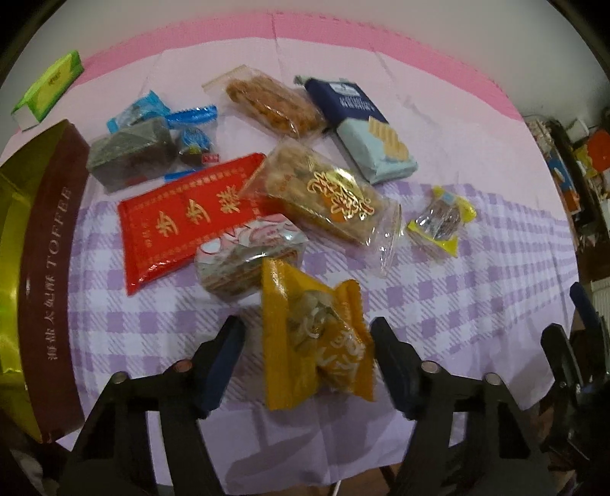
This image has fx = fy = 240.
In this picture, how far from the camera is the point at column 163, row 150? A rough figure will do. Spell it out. One hundred twelve millimetres
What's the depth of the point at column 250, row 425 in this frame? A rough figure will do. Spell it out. One hundred three millimetres
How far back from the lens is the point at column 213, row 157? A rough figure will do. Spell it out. One hundred thirty-three millimetres
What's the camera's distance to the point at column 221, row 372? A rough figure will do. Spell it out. Seventy-nine millimetres
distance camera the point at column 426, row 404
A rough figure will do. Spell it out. Fifty-six millimetres
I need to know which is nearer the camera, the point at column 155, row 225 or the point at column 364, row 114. The point at column 155, row 225
